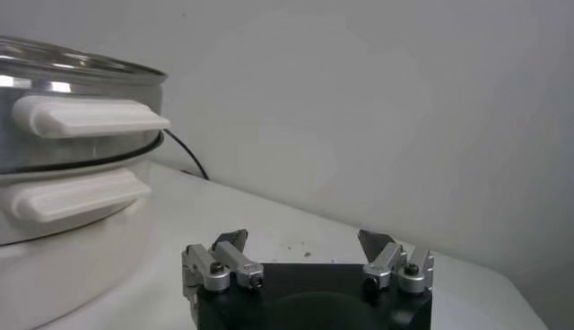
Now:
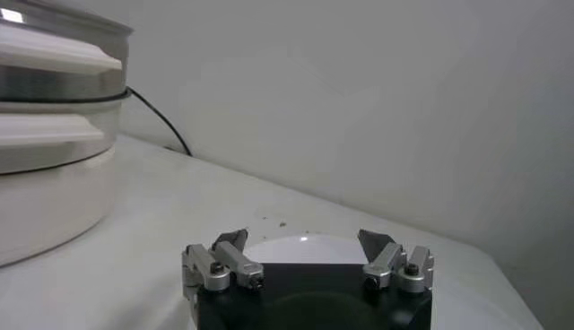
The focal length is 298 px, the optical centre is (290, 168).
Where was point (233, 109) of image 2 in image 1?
[251, 134]
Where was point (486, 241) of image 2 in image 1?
[504, 263]
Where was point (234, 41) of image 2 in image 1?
[251, 68]
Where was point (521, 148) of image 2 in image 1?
[538, 173]
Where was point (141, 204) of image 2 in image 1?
[170, 238]
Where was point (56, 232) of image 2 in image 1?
[101, 280]
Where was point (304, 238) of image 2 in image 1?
hidden
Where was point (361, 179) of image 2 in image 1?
[379, 203]
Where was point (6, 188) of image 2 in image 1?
[62, 246]
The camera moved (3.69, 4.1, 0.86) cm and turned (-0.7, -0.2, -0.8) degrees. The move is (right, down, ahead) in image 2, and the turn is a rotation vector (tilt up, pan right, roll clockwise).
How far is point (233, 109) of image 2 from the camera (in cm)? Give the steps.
Match in image 1: (251, 134)
Lens distortion: small
Without the rotation = (251, 134) rotated by (0.7, 0.2, 0.8) degrees = (253, 130)
Parallax in y = 130 - 109 = 21 px
Pixels from centre = 130 - 168 = -38 px
Depth = (focal length · move down - pixels from centre · move ahead) / parallax = (298 · 4.1 - (-38) · 0.86) / 21 = (1221.8 - (-32.68)) / 21 = 1254.48 / 21 = 59.7 cm
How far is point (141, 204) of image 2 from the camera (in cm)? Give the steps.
Match in image 1: (170, 238)
Lens distortion: small
Without the rotation = (170, 238) rotated by (0.7, 0.2, 0.8) degrees = (171, 232)
Parallax in x = 171 - 141 = 30 px
Pixels from centre = 171 - 290 = -119 px
Depth = (focal length · move right - pixels from centre · move ahead) / parallax = (298 · 3.69 - (-119) · 0.86) / 30 = (1099.62 - (-102.34)) / 30 = 1201.96 / 30 = 40.1 cm
